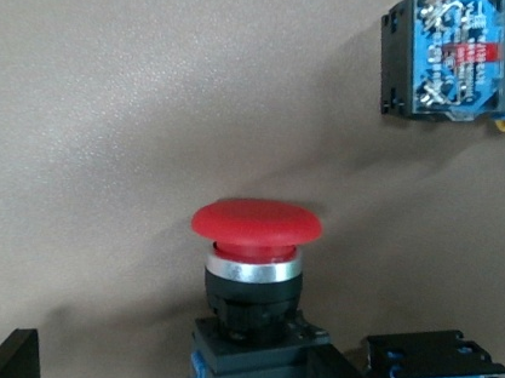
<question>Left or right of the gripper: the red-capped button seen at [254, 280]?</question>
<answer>right</answer>
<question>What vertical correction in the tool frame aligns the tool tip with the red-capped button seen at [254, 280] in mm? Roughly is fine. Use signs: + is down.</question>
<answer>-32</answer>
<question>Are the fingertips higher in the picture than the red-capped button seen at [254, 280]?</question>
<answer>no</answer>
